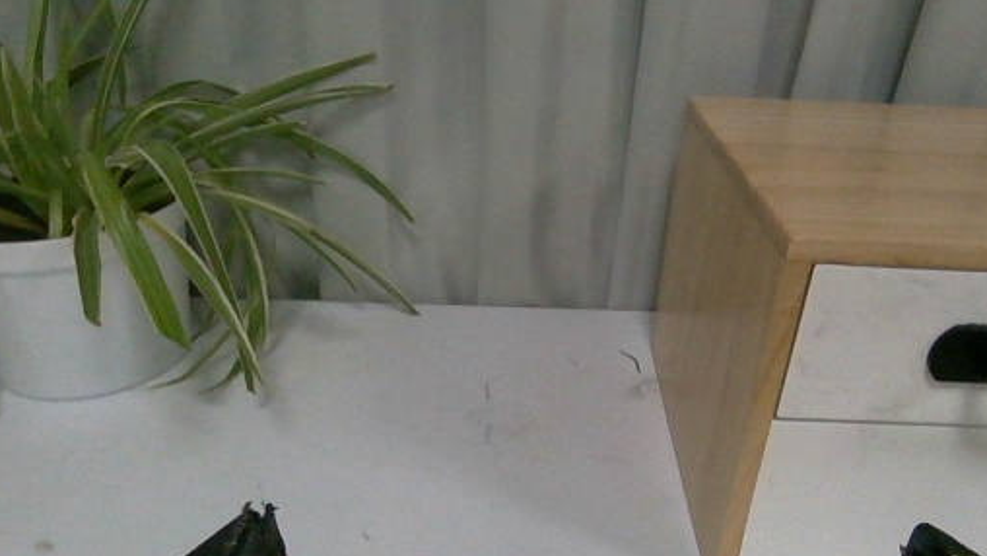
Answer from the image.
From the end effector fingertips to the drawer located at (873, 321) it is twenty-eight centimetres.
